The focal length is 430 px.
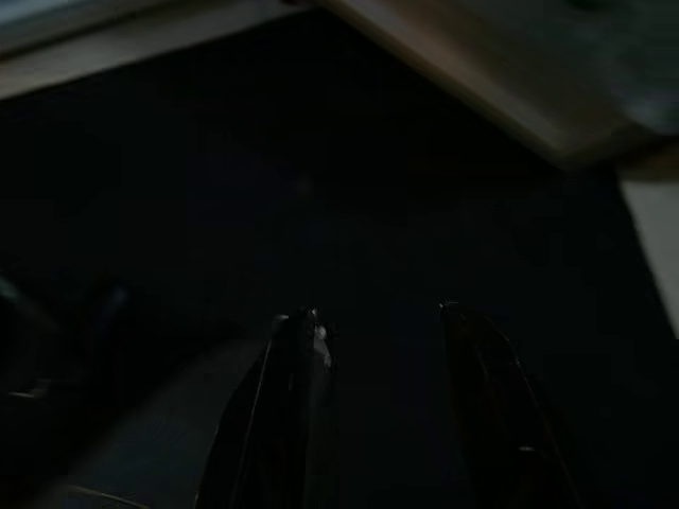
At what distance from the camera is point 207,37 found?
1.883ft

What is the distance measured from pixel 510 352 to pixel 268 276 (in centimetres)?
47.8

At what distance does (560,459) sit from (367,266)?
0.470 m

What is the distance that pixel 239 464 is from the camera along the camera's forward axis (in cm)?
6.3

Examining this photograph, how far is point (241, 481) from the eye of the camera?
0.203 feet

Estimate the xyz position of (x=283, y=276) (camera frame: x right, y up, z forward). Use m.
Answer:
(-0.071, -0.032, 0.544)

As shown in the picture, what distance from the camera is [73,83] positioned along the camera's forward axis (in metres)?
0.575

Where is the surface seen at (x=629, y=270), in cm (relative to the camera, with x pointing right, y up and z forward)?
(34.8, -2.4, 51.5)

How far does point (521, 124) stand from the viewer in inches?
19.11

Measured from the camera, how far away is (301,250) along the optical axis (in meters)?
0.546

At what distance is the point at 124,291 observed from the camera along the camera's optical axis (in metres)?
0.558

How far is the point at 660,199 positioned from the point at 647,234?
1.79 inches

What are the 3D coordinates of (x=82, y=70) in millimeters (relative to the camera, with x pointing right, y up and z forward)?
(-348, 243, 577)

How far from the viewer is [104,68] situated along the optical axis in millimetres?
577

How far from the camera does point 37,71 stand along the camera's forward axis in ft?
1.901
